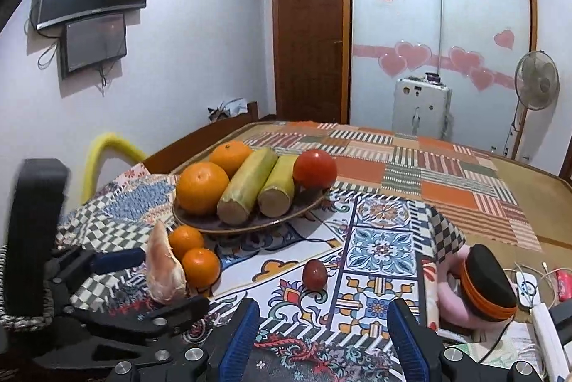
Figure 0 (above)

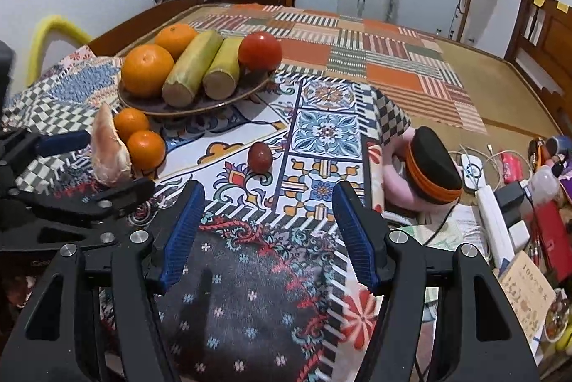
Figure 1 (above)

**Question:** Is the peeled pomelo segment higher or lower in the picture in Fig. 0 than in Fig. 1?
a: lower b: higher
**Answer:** a

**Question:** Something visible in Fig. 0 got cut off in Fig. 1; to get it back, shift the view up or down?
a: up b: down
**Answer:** a

